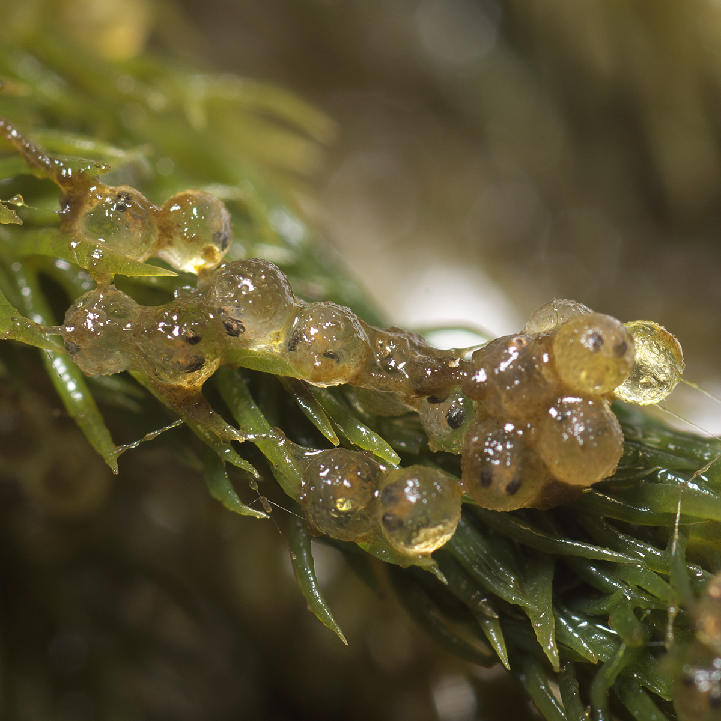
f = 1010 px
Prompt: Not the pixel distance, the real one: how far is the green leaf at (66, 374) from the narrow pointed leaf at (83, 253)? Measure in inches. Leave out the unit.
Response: 0.1

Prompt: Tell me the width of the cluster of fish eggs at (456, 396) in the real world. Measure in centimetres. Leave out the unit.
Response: 0.4

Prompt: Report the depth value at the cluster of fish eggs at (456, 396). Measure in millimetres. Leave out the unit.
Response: 18

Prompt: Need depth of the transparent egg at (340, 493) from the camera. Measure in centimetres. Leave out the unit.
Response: 1.8

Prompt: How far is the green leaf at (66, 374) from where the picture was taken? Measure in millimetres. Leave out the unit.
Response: 20

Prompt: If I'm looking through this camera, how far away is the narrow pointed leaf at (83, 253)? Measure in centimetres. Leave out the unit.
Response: 1.9

